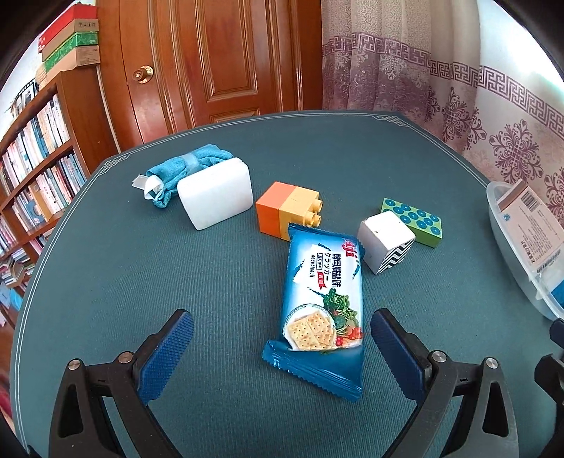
3D distance between the spot at pixel (281, 90) and the spot at pixel (304, 222):
76 cm
farther from lens, the spot at pixel (345, 417) or the spot at pixel (281, 90):
the spot at pixel (281, 90)
depth of the spot at pixel (305, 413):
9 cm
line length the spot at pixel (305, 413) to the spot at pixel (345, 417):
2 cm
distance from the spot at pixel (264, 325) to the spot at pixel (206, 421):
7 cm
